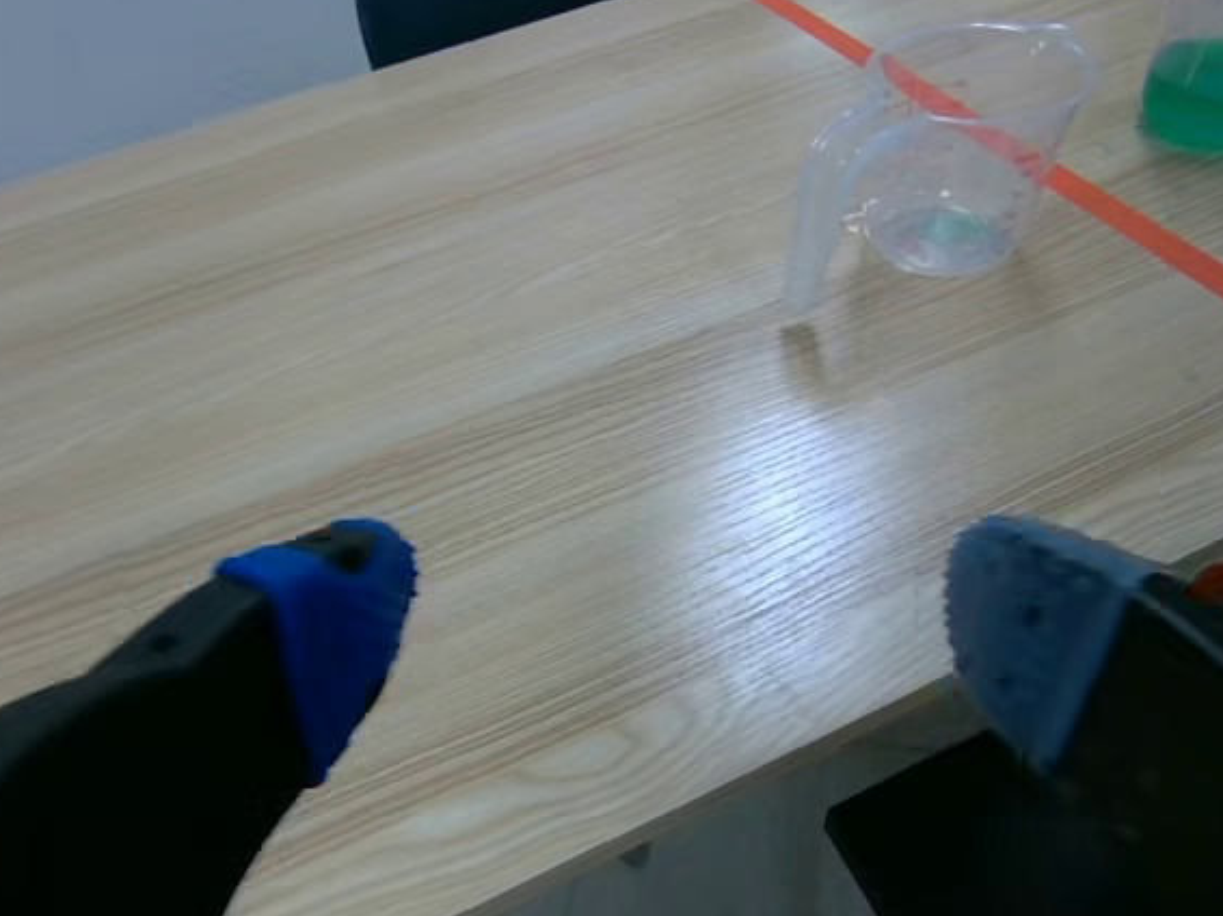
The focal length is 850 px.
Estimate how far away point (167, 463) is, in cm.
38.9
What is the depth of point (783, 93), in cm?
53.6
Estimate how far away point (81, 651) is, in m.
0.33
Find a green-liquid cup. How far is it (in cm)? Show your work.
Position in the image: (1219, 93)
Edge pixels: (1220, 39), (1220, 152)
Apparent size = 152 - 39 = 113 px
Actual size ≈ 5.5 cm
Depth = focal length * actual size / apparent size = 850 * 5.5 / 113 = 41.4 cm
